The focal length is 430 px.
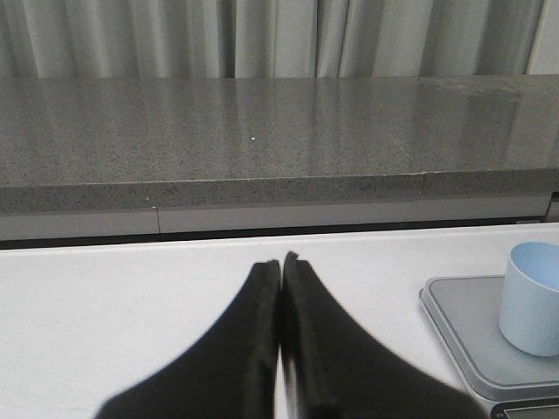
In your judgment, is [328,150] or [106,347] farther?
[328,150]

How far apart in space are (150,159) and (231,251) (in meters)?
0.187

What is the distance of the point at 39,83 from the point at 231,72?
1.539 feet

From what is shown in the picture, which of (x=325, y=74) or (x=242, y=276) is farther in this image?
(x=325, y=74)

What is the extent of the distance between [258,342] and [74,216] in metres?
0.574

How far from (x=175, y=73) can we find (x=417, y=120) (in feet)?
2.126

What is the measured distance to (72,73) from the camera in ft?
3.685

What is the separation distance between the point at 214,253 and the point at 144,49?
0.731 metres

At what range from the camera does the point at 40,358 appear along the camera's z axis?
0.426m

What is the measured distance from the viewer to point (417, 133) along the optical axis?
29.78 inches

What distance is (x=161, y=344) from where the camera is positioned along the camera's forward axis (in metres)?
0.444

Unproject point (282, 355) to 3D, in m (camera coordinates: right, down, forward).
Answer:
(0.001, 0.041, 0.106)

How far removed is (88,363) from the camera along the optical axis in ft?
1.384

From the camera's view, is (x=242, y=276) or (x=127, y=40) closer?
(x=242, y=276)

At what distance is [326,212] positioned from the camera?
62.3 cm

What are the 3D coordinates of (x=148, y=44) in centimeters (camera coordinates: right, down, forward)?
(-33.4, -36.9, 109.6)

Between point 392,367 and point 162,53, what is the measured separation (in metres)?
1.137

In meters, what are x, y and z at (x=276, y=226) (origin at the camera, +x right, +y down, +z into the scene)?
(-0.006, 0.053, 0.626)

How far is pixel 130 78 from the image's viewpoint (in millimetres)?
1111

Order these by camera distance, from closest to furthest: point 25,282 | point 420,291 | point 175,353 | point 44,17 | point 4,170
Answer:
1. point 175,353
2. point 420,291
3. point 25,282
4. point 4,170
5. point 44,17

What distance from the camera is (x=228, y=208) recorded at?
601 millimetres

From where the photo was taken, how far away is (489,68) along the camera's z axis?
122.1 centimetres

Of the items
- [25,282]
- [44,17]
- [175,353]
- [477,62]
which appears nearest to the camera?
[175,353]
